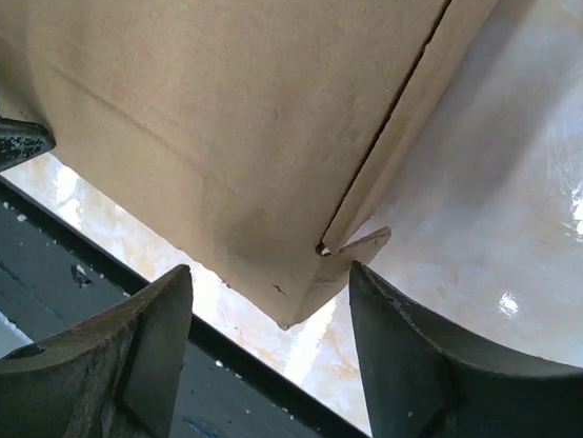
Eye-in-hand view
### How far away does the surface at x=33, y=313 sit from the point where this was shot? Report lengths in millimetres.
323

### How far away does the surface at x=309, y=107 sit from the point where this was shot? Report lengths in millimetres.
111

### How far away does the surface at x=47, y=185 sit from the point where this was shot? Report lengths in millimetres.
269

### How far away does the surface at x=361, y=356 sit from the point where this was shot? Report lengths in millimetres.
130

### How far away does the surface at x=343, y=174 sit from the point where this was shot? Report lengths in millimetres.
113

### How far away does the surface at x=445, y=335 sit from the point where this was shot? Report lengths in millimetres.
86

